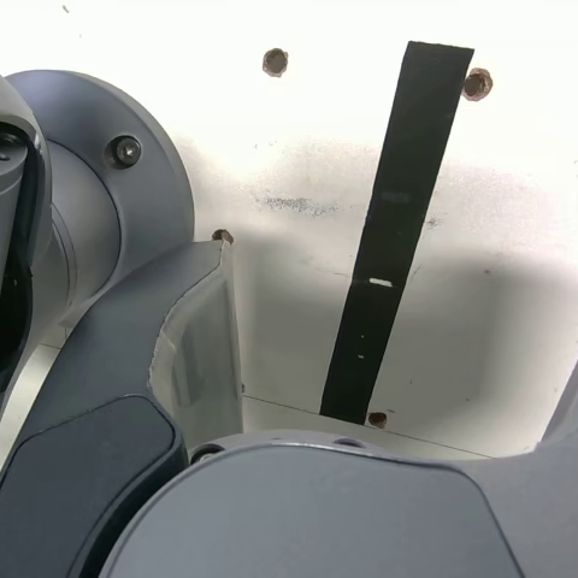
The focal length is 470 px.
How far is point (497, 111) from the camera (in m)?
0.15
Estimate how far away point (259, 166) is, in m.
0.17
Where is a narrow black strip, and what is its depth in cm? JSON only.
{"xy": [434, 71], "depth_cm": 14.8}
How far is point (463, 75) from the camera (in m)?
0.15
